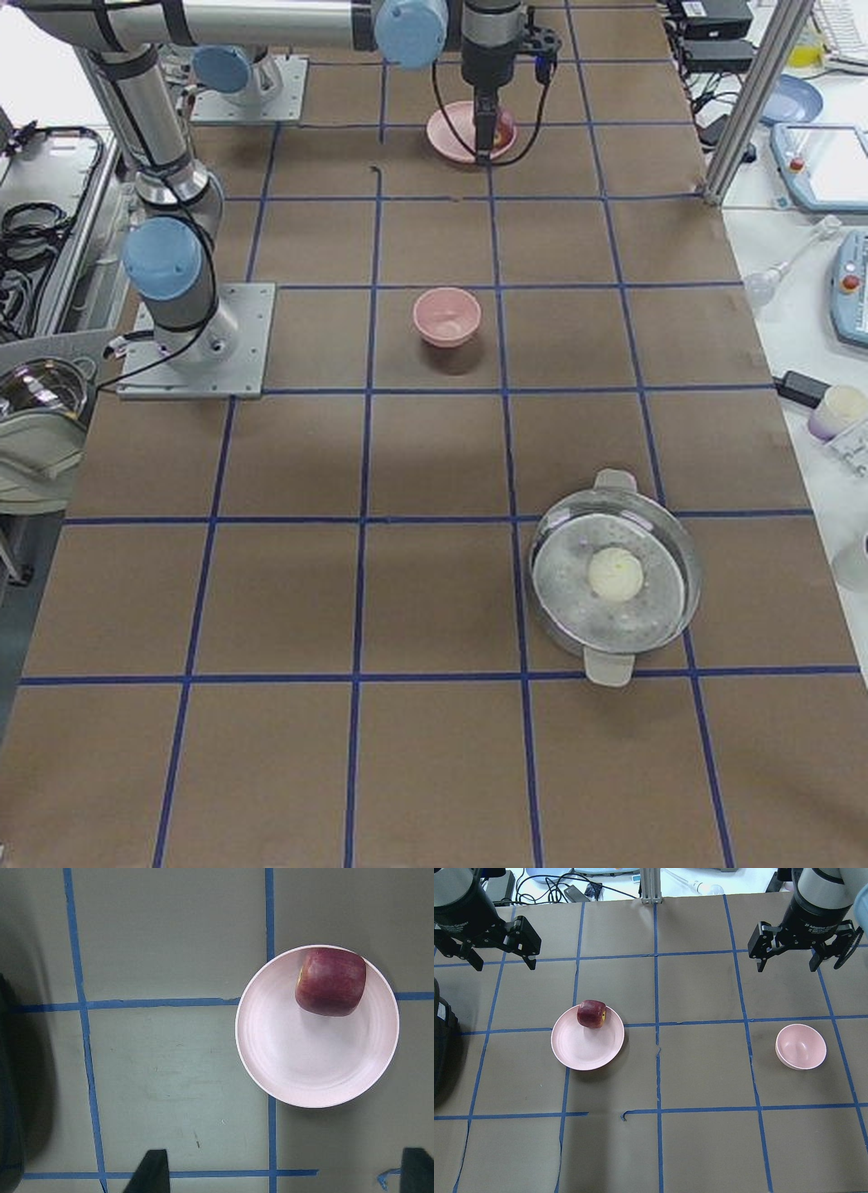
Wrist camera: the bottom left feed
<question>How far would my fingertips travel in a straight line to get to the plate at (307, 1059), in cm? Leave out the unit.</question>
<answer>34.5</answer>
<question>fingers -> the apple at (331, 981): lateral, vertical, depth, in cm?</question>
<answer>right: 6.1 / up: 7.3 / forward: 26.5</answer>
